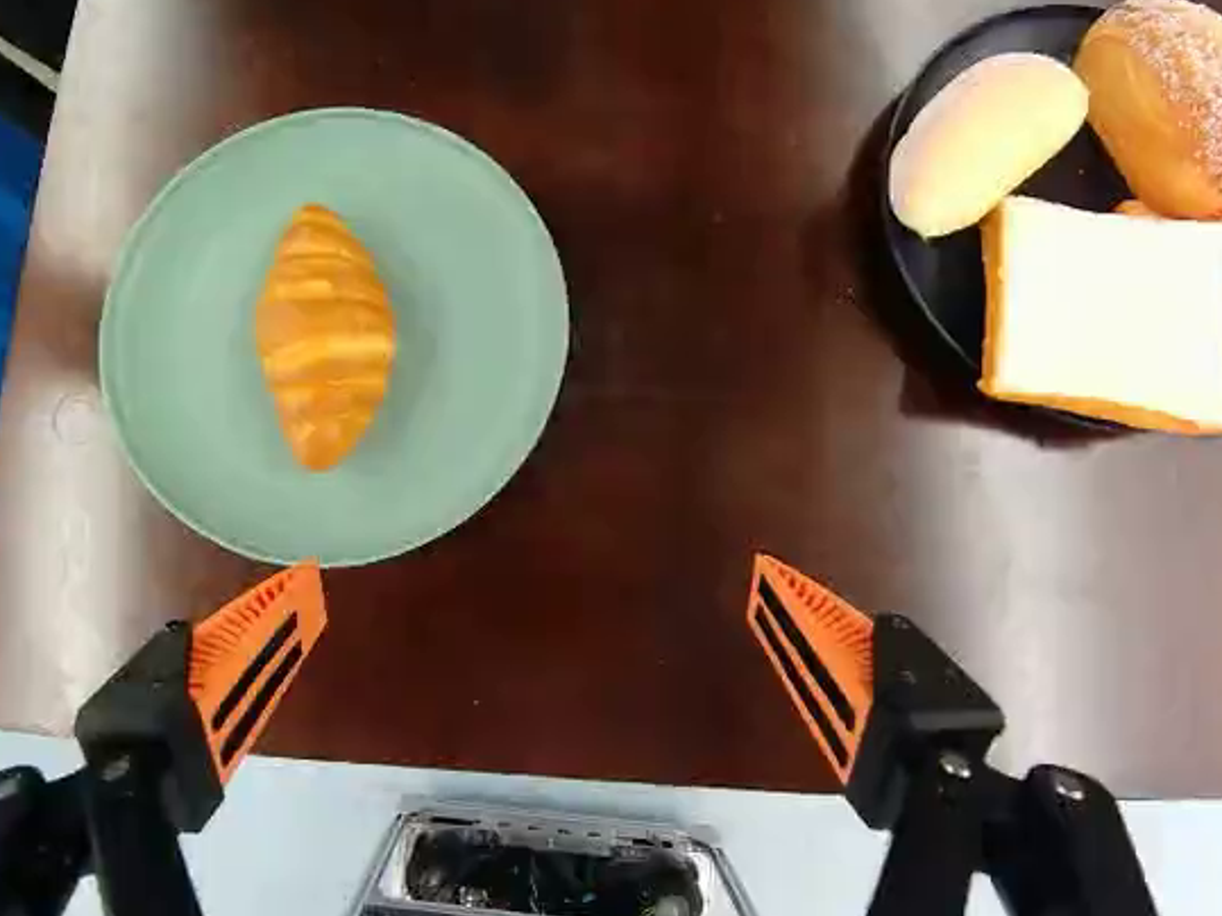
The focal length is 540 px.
**Determine the physical width of the green plate at (461,248). Spell it out.**
twenty-six centimetres

